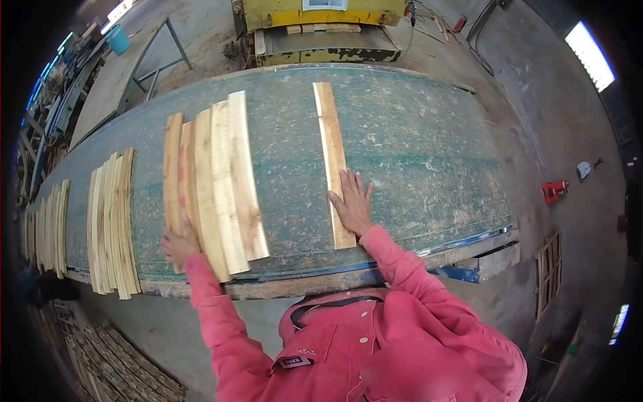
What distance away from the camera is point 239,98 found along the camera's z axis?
20.98 inches

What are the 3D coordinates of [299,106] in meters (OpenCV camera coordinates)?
(-0.087, -0.324, 0.583)

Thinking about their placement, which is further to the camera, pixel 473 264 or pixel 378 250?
pixel 473 264

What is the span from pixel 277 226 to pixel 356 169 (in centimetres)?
26.9

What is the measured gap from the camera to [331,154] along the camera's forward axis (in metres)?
0.55

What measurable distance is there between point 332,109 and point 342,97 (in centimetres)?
8.8

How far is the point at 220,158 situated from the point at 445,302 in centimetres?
60.6

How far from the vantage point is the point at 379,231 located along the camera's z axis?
1.526 ft

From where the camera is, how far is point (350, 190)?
52.2cm

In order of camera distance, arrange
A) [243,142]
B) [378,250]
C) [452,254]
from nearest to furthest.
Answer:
[378,250] → [243,142] → [452,254]

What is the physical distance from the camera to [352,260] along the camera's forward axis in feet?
1.74

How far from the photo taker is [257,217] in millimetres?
492

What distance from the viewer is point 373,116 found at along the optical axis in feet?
2.01

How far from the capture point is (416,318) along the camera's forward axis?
24.5cm

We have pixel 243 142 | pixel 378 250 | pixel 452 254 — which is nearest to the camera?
pixel 378 250

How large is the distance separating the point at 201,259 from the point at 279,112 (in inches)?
18.68

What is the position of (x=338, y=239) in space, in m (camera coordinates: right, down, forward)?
(0.029, 0.072, 0.511)

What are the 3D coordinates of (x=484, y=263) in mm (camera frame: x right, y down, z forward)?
(591, 200, 592)

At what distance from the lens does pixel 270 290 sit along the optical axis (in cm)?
49.6

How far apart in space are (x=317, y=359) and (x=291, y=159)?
0.48m

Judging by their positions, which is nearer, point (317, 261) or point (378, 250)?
point (378, 250)

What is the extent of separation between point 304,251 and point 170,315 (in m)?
1.30

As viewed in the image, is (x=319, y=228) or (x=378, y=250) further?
(x=319, y=228)
